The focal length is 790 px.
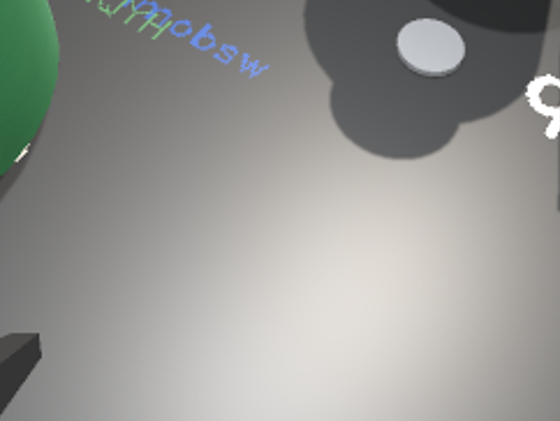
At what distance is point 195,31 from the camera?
213mm

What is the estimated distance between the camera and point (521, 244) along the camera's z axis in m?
0.18

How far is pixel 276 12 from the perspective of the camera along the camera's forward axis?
21.7 cm

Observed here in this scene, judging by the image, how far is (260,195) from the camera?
0.19 meters

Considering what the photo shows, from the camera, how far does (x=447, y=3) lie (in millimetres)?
221

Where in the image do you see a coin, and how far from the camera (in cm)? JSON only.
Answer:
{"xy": [431, 47], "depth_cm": 21.1}

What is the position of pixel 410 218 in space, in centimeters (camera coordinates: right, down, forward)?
(3.1, 0.2, 18.7)

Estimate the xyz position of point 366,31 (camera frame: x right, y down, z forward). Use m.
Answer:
(0.024, -0.049, 0.215)

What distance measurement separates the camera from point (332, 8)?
8.61 inches

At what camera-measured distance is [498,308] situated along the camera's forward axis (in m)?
0.18

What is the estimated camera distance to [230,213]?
0.19m
